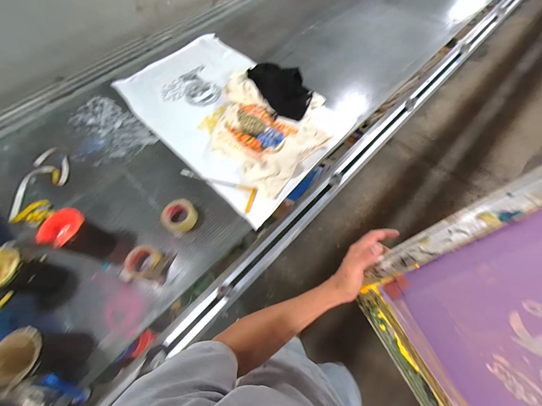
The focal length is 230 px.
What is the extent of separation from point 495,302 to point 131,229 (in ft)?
2.92

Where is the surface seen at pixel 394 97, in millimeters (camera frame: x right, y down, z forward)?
(752, -642, 1406)

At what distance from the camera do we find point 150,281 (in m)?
0.67

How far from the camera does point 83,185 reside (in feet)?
2.78

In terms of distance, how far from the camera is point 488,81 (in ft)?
6.32

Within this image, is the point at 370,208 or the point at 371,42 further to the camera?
the point at 370,208

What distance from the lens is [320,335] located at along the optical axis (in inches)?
51.32

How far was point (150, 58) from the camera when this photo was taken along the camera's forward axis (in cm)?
122.9

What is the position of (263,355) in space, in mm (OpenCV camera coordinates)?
(-13, 266, 402)

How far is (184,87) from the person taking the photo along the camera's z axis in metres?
1.09

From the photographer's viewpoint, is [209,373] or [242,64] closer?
[209,373]

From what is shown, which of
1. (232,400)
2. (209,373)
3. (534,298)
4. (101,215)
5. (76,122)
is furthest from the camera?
(76,122)

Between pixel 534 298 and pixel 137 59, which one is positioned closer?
pixel 534 298

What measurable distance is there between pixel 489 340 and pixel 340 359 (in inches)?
42.94

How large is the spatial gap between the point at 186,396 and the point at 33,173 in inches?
38.96

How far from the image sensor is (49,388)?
0.53 m

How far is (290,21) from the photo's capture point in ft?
4.43

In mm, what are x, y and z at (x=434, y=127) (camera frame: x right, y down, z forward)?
(1276, -592, 1797)

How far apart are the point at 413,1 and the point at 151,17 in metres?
1.75

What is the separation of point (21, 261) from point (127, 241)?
0.24 metres

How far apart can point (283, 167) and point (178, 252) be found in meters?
0.46

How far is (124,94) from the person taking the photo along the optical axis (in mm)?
1040

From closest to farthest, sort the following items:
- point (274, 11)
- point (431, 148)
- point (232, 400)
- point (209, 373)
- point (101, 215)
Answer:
point (232, 400) < point (209, 373) < point (101, 215) < point (274, 11) < point (431, 148)
